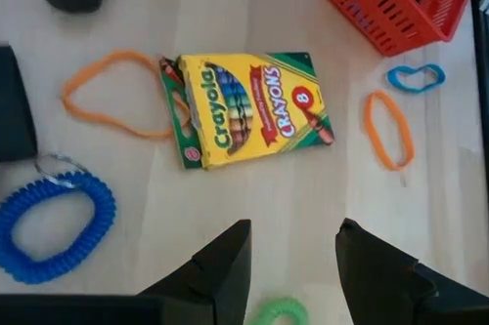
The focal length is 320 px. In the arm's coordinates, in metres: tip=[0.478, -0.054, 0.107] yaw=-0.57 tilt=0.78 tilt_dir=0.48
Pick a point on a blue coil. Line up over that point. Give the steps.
Blue coil: pixel (31, 272)
Going straight down, the gripper lands at: (214, 252)
Error right in the image ~ -0.087 m
Error up in the image ~ -0.013 m
Image right, in the arm's axes = (cos(yaw), sin(yaw)) = (cos(-0.57), sin(-0.57)) = (0.842, -0.540)
Image up, in the arm's axes = (-sin(yaw), cos(yaw)) = (0.540, 0.842)
Move = error right * image right + error up * image up = -0.087 * (0.842, -0.540) + (-0.013) * (0.540, 0.842) = (-0.080, 0.036) m
New position = tip + move = (0.478, -0.054) + (-0.080, 0.036) = (0.398, -0.018) m
Length of the move = sqrt((-0.080)**2 + 0.036**2) = 0.088 m
Lined up before moving (within 0.02 m)? 0.088 >= 0.02, so no
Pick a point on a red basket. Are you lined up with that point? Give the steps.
Red basket: pixel (401, 24)
Going straight down, the gripper lands at: (214, 252)
Error right in the image ~ 0.127 m
Error up in the image ~ 0.176 m
Image right, in the arm's axes = (cos(yaw), sin(yaw)) = (cos(-0.57), sin(-0.57)) = (0.842, -0.540)
Image up, in the arm's axes = (-sin(yaw), cos(yaw)) = (0.540, 0.842)
Move = error right * image right + error up * image up = 0.127 * (0.842, -0.540) + 0.176 * (0.540, 0.842) = (0.202, 0.080) m
New position = tip + move = (0.478, -0.054) + (0.202, 0.080) = (0.680, 0.026) m
Length of the move = sqrt(0.202**2 + 0.080**2) = 0.217 m
Lined up (within 0.02 m)? 0.217 >= 0.02, so no
